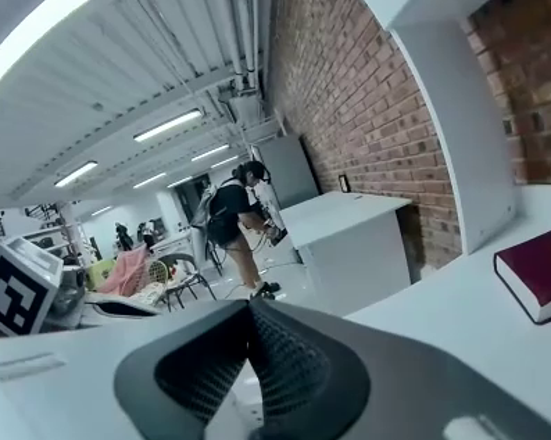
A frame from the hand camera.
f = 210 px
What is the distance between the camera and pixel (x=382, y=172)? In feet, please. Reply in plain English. About 3.5 feet from the camera.
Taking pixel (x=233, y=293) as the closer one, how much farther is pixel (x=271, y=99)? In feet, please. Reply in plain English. I'd say 2.0 feet.
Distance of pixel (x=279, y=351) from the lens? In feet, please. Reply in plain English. 0.3 feet, roughly.
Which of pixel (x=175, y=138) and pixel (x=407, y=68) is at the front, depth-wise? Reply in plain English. Closer: pixel (x=407, y=68)
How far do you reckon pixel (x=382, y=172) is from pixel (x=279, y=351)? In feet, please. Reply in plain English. Roughly 3.9 feet.
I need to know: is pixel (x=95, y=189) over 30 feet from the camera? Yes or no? no
